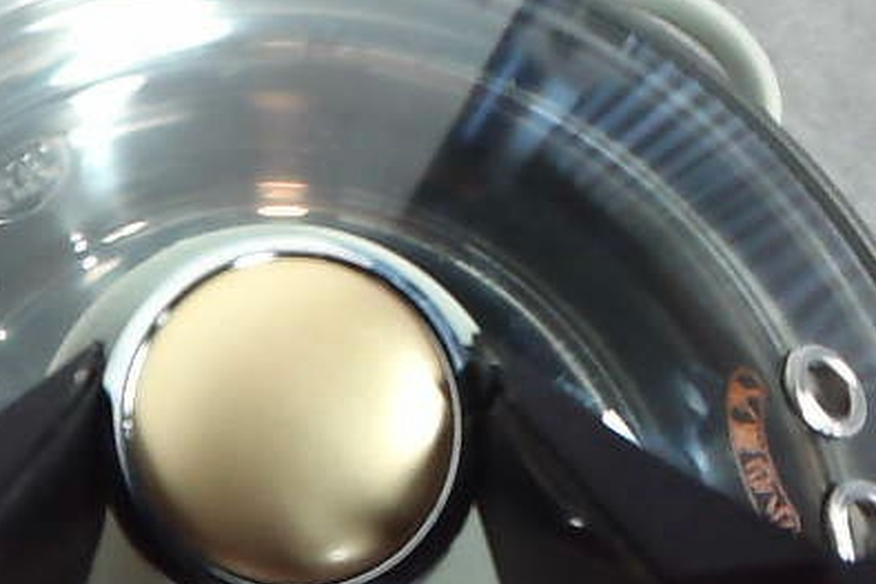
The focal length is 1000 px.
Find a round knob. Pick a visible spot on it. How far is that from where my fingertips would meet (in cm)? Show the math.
Where the fingertips would meet: pixel (288, 371), depth ≈ 13.3 cm
Round knob: pixel (296, 409), depth ≈ 10.6 cm
Ahead = object depth − fingertip depth = 10.6 − 13.3 = -2.7 cm
Right of the fingertips ≈ 0.1 cm
Down from the fingertips ≈ -0.1 cm
Distance = √(ahead² + right² + down²) = √((-2.7)² + 0.1² + (-0.1)²) = 2.7 cm
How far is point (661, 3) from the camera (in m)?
0.249
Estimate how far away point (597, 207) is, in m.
0.229
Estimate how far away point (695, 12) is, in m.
0.246
